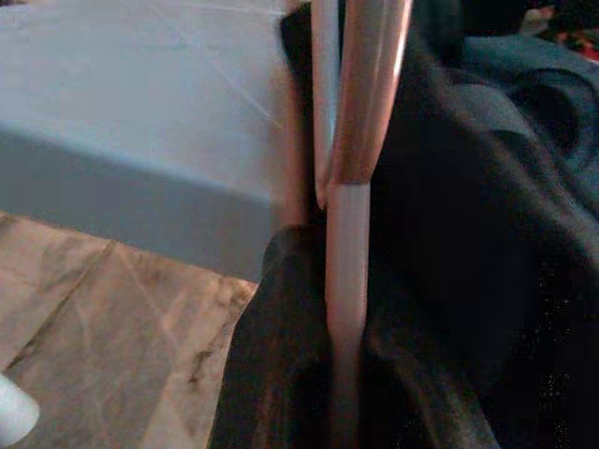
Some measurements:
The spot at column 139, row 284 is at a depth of 0.99 metres.
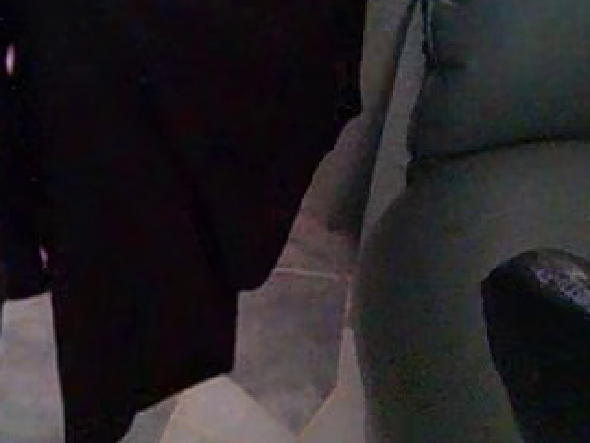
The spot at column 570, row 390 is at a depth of 0.09 metres.
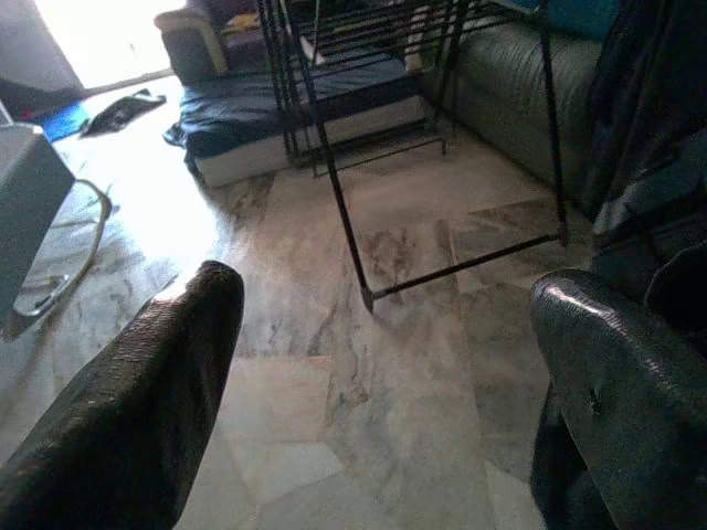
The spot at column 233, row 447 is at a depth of 0.89 metres.
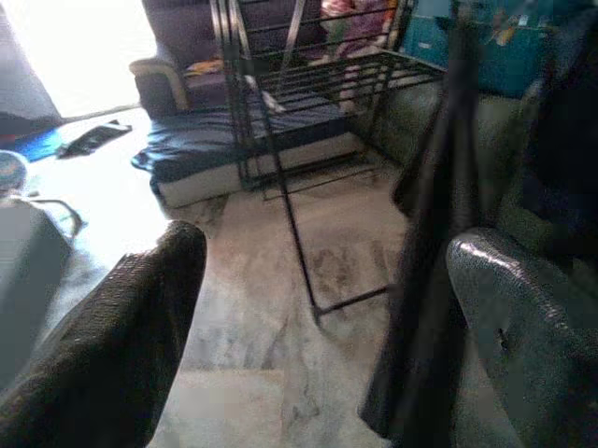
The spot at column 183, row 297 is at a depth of 0.08 metres.
